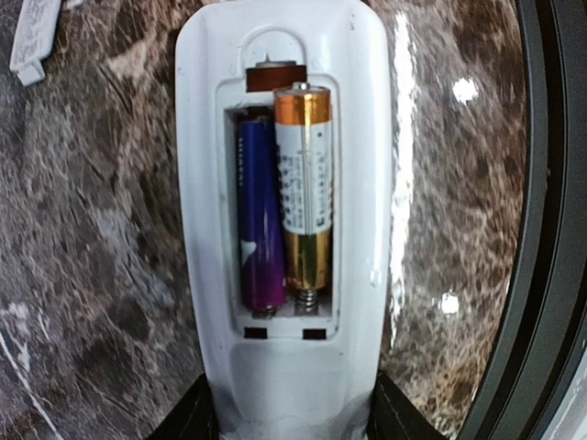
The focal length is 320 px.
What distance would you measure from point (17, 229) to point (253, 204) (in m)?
0.106

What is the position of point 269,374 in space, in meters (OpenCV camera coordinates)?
(-0.004, 0.038, 0.071)

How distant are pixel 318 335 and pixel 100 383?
4.00 inches

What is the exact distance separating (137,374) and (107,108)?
0.312ft

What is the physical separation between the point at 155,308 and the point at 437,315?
9.1cm

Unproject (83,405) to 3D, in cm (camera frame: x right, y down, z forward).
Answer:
(-9.4, 8.6, 10.9)

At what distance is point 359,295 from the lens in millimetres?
68

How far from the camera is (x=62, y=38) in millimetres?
80

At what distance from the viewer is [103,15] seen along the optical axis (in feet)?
0.257

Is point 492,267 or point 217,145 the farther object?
point 492,267

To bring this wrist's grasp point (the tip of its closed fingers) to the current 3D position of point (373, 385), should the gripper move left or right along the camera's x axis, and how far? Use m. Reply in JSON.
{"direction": "right", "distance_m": 0.022}

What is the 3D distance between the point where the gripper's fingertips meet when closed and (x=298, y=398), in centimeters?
2.2

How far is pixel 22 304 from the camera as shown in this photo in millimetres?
101

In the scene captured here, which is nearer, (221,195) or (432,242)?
(221,195)

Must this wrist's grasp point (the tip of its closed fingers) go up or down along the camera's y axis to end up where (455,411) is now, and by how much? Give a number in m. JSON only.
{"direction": "down", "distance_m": 0.020}

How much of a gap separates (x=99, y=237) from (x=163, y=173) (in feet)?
0.108

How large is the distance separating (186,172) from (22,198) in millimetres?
84

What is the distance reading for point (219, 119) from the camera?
0.061 meters

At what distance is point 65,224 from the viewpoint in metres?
0.092

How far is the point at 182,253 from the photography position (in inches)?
3.56

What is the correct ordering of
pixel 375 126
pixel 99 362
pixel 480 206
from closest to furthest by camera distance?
pixel 375 126 → pixel 480 206 → pixel 99 362

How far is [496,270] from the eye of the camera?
0.277 feet

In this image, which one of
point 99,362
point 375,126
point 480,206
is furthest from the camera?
point 99,362

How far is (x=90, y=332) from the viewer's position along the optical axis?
0.326 feet

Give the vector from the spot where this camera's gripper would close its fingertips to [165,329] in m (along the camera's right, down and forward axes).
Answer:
(-0.043, -0.018, 0.003)

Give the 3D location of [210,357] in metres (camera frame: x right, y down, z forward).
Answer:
(-0.020, 0.035, 0.076)

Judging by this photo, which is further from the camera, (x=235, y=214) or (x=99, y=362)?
(x=99, y=362)
